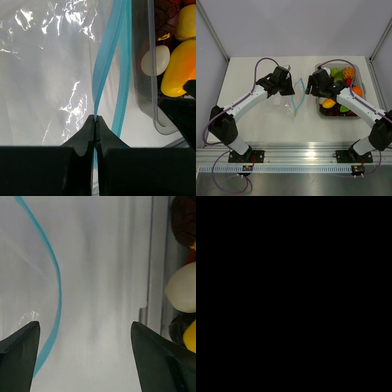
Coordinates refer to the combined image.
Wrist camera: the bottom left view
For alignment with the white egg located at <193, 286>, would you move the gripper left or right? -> right
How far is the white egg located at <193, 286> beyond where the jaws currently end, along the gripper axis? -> 6.4 cm
